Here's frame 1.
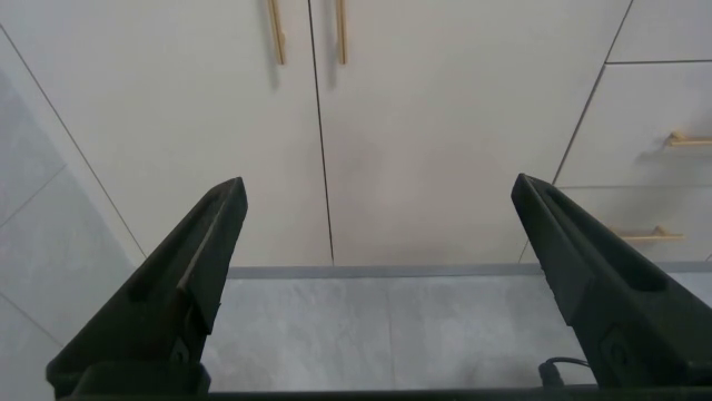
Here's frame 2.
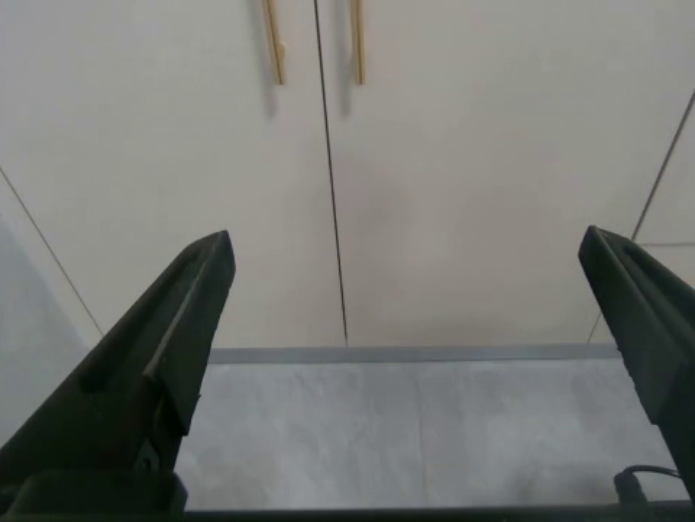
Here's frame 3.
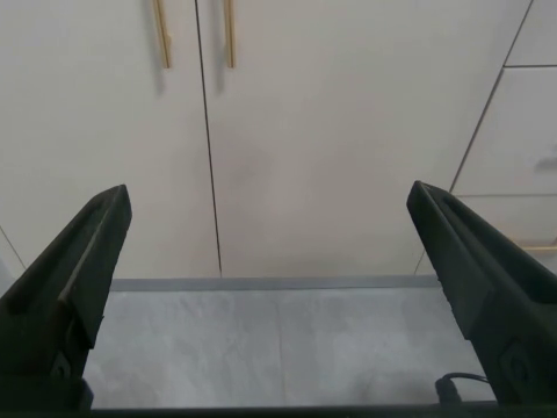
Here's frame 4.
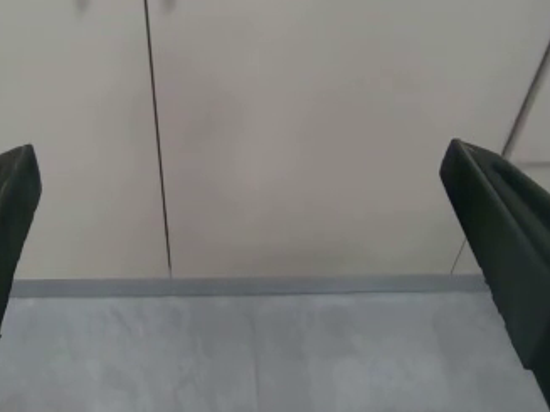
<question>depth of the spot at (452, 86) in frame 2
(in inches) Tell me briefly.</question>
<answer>19.3 in, roughly.</answer>
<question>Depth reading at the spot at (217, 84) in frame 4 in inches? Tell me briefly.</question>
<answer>22.0 in or so.</answer>
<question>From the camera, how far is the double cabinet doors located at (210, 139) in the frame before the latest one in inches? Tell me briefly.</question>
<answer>Approximately 22.0 in.</answer>
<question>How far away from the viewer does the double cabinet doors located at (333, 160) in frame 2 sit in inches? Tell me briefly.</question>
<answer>21.8 in from the camera.</answer>
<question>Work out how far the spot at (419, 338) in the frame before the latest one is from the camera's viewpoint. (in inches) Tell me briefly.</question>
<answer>Its depth is about 32.2 in.</answer>
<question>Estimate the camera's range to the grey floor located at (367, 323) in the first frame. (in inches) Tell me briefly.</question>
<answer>Somewhere near 31.1 in.</answer>
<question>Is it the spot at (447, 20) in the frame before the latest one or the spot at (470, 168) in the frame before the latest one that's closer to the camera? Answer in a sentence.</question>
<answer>The spot at (447, 20) in the frame before the latest one is closer to the camera.</answer>
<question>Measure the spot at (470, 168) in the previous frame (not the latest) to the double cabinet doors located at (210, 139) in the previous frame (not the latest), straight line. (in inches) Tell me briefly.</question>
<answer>About 16.4 in.</answer>
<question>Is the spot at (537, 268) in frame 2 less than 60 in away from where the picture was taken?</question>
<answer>Yep.</answer>
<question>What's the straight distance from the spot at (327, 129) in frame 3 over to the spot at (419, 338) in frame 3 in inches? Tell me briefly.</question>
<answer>approx 20.3 in</answer>
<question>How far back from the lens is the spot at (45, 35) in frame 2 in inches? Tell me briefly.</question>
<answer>Depth: 19.0 in.</answer>
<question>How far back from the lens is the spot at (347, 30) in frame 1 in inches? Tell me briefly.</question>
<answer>That's 18.2 in.</answer>
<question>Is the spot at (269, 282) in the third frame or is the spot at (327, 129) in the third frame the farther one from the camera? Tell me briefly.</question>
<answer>Farther: the spot at (269, 282) in the third frame</answer>
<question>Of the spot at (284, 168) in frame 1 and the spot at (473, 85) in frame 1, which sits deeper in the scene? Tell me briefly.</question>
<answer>The spot at (284, 168) in frame 1 is further away.</answer>
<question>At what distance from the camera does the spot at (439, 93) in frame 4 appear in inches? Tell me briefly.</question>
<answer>23.6 in.</answer>
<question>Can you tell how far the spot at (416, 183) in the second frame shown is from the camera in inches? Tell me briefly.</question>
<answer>Somewhere near 22.4 in.</answer>
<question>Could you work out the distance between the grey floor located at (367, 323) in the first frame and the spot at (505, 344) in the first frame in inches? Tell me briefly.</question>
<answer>Approximately 11.5 in.</answer>
